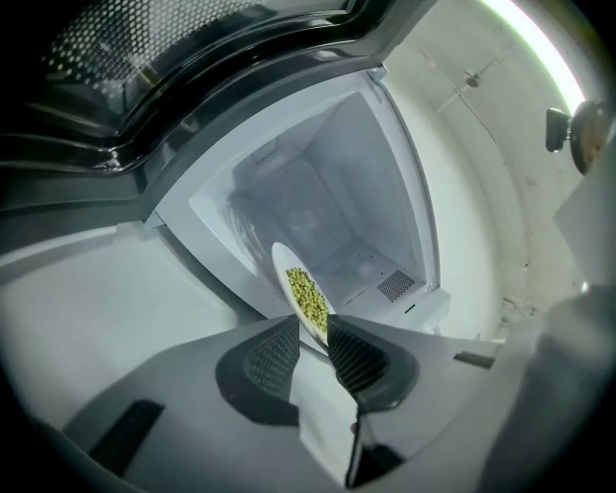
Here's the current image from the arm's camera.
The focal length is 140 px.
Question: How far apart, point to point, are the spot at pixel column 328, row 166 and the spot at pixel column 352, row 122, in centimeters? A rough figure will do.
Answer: Roughly 17 centimeters in a straight line.

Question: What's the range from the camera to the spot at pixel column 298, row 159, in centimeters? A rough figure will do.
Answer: Depth: 32 centimeters.

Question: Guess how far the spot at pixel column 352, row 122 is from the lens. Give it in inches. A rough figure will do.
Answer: 5 inches or so.

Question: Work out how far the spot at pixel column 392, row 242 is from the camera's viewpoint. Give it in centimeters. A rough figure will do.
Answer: Depth: 24 centimeters.

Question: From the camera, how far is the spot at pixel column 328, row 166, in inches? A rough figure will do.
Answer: Looks like 11 inches.

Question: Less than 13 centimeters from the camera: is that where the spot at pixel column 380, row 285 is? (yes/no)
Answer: No

